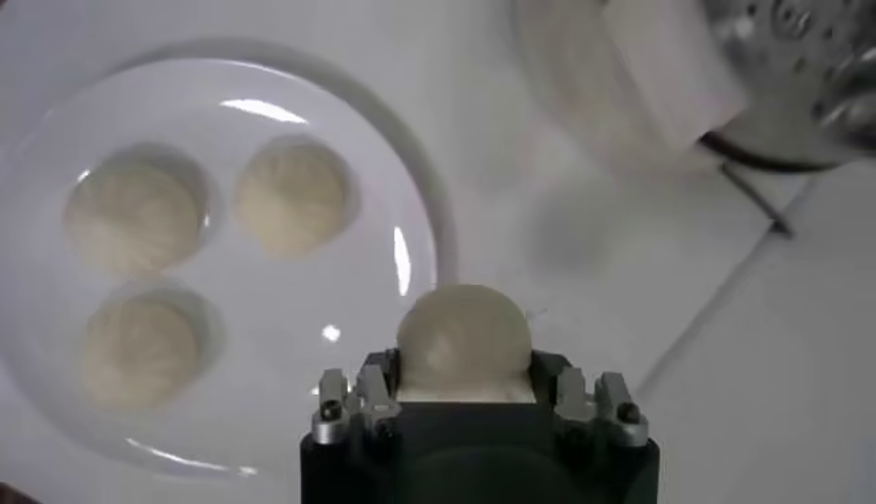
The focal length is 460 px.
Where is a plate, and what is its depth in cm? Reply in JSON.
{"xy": [290, 317], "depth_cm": 37.2}
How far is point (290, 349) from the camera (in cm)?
37.6
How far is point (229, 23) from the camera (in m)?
0.34
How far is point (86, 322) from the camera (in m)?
0.34
